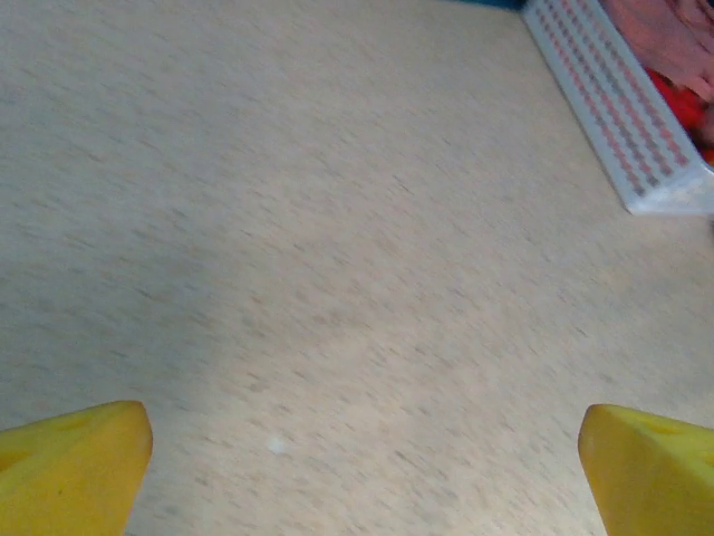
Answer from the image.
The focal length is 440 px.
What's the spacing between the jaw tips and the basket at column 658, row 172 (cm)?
approx 44.4 centimeters
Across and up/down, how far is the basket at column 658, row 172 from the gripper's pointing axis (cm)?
right 28.0 centimeters, then down 3.3 centimeters
